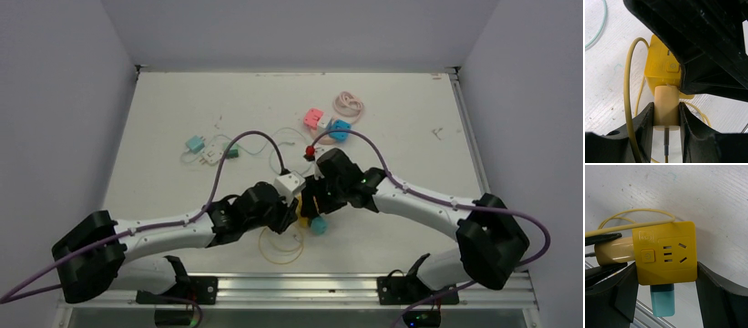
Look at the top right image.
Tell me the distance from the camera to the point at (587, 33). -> Close to 213 millimeters.
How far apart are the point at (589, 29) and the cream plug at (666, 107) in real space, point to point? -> approx 182 millimeters
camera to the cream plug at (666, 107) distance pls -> Approximately 127 millimeters.
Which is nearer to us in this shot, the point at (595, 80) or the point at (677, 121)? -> The point at (677, 121) is in front.
